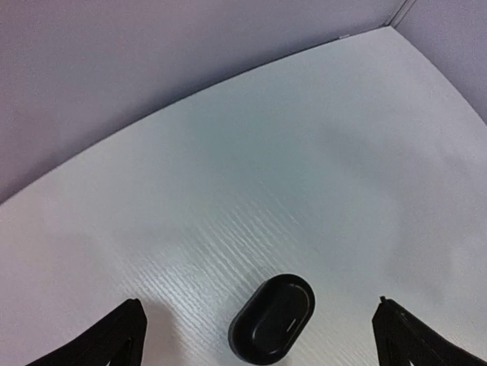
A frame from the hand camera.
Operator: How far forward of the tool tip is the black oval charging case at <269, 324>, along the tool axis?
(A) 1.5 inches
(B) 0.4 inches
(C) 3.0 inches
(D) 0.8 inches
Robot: A
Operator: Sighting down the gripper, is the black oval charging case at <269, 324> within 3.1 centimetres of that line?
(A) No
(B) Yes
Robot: A
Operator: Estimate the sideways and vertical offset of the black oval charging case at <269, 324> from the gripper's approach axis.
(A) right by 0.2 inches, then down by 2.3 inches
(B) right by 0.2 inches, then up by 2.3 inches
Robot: A
